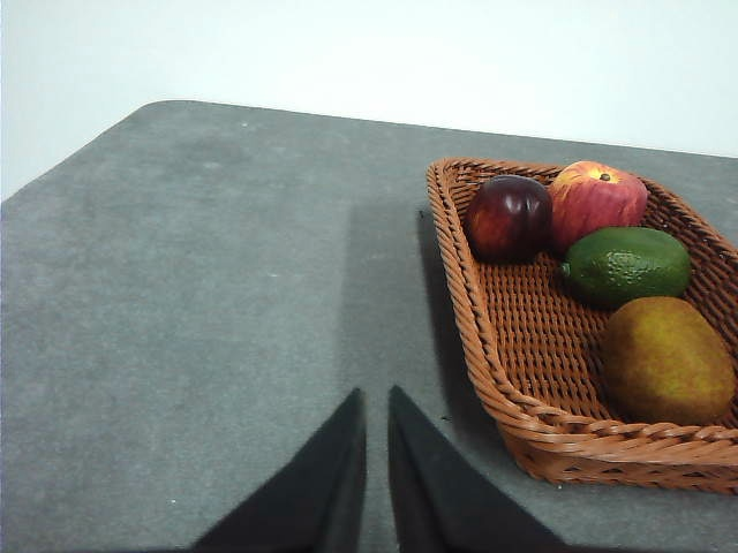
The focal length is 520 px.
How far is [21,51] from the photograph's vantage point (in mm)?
650

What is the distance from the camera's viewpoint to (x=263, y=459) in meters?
0.242

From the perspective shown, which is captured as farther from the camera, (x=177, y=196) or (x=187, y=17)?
(x=187, y=17)

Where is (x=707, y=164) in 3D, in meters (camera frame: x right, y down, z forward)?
(0.438, -0.151, 0.700)

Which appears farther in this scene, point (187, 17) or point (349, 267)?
point (187, 17)

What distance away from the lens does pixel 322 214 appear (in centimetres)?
45.8

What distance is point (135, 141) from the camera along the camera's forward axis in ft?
1.847

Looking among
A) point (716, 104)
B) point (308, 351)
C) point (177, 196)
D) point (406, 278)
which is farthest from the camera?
point (716, 104)

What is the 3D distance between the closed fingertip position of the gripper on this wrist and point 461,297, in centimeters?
15.0

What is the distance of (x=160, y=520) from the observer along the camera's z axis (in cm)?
21.3

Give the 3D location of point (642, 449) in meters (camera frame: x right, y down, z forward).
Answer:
(0.101, 0.066, 0.200)

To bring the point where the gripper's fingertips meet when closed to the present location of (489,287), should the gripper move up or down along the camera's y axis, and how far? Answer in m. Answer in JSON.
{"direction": "up", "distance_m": 0.023}

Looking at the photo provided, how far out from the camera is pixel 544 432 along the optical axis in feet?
0.659

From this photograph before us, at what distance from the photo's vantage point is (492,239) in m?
0.377

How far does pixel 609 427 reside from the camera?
0.202 metres

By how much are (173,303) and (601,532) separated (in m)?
0.266

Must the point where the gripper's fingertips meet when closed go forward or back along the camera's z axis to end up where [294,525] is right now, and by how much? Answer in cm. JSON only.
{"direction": "back", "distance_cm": 5.2}

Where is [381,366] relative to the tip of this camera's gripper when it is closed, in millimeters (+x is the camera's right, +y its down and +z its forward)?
(1, 22, 180)

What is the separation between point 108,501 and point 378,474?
11.4 centimetres

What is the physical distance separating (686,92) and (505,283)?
1.676 feet

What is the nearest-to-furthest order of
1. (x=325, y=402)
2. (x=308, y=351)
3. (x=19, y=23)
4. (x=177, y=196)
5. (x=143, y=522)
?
(x=143, y=522) < (x=325, y=402) < (x=308, y=351) < (x=177, y=196) < (x=19, y=23)

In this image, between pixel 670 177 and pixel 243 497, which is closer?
pixel 243 497

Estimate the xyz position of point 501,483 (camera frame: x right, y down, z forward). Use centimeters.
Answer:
(5.7, 9.6, 24.4)

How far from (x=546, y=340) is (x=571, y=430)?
0.425ft

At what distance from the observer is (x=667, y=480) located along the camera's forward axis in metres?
0.243

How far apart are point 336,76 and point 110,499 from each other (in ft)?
1.906

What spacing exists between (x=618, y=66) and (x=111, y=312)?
2.153ft
